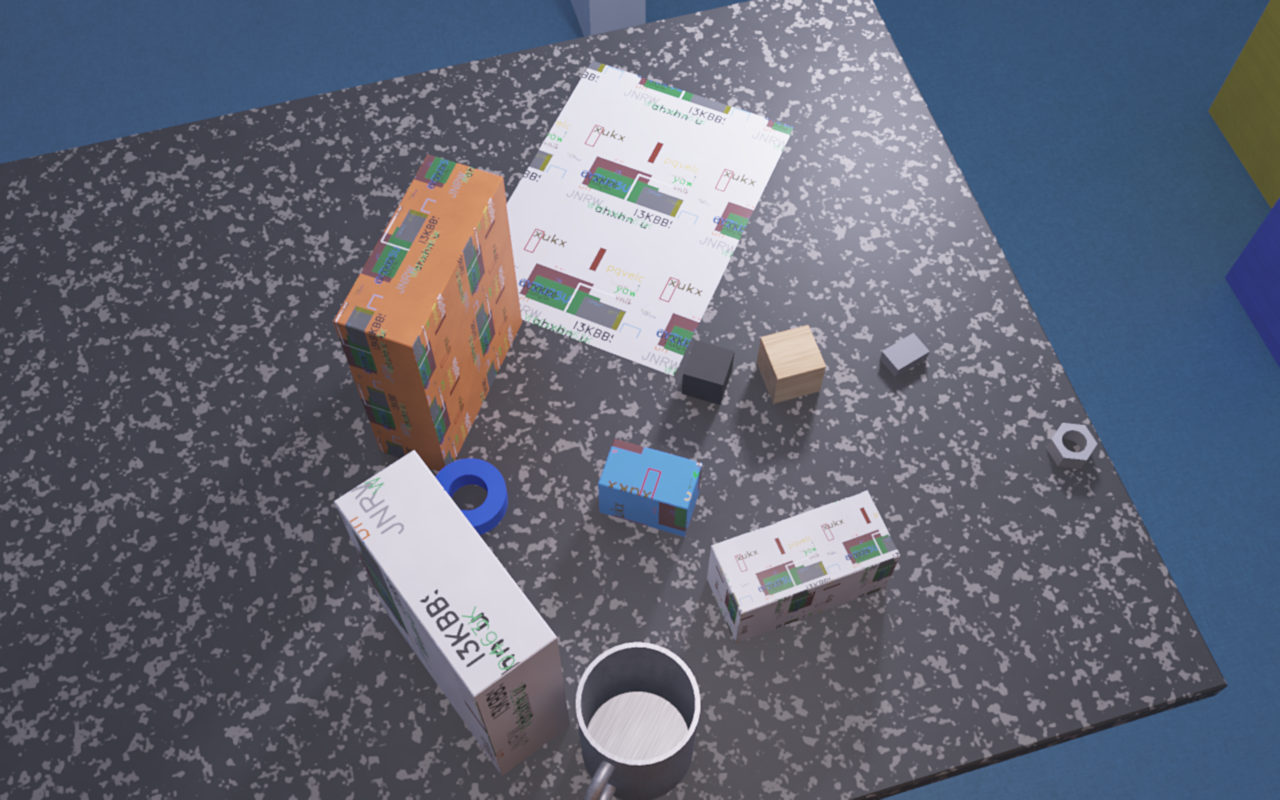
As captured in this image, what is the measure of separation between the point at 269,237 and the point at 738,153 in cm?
43.8

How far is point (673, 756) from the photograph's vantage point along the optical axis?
89.0 cm

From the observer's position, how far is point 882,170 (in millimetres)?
1256

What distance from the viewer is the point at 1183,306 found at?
2267 mm

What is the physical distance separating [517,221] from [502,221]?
19.8 cm

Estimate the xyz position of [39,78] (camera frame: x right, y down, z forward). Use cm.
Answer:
(-111.4, -59.6, 249.6)

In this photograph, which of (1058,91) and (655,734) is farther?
(1058,91)

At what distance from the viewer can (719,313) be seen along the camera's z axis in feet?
3.867

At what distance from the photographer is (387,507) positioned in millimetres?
868

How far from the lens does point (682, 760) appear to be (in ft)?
3.037

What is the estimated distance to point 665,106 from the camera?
4.237ft

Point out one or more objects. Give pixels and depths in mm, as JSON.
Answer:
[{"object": "box", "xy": [801, 566], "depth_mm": 992}]

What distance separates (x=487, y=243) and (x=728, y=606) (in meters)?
0.327

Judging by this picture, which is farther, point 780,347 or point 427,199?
point 780,347

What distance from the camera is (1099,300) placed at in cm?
227.1

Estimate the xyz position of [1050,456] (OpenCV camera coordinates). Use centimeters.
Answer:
(33.9, 4.7, 111.3)

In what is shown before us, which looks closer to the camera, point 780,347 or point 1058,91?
point 780,347

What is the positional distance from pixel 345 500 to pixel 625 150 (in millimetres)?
526
